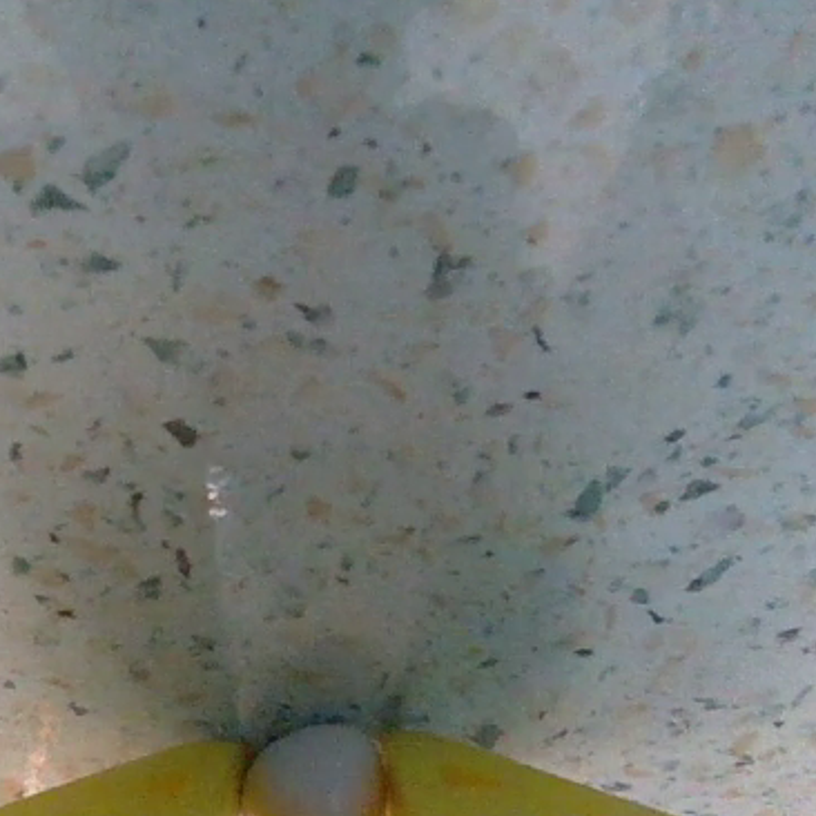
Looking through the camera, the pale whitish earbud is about 3.1 inches away.
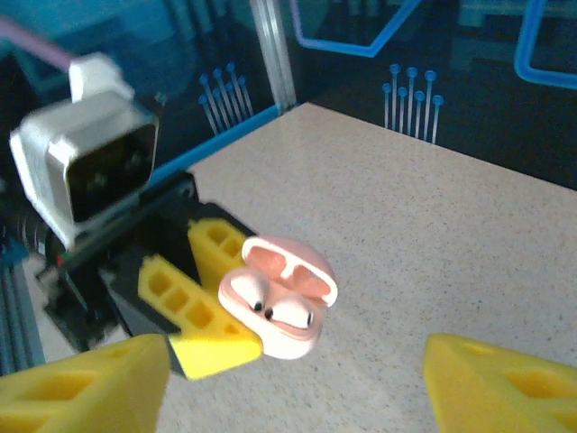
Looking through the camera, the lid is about 6.1 inches away.
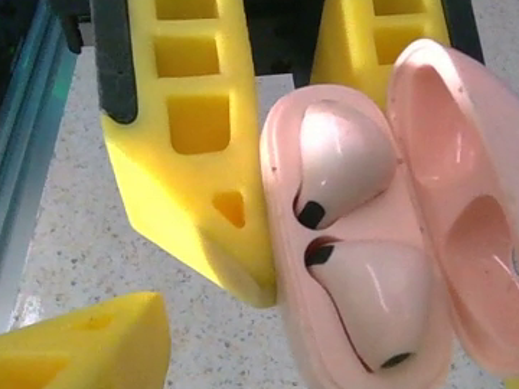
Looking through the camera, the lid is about 2.9 inches away.
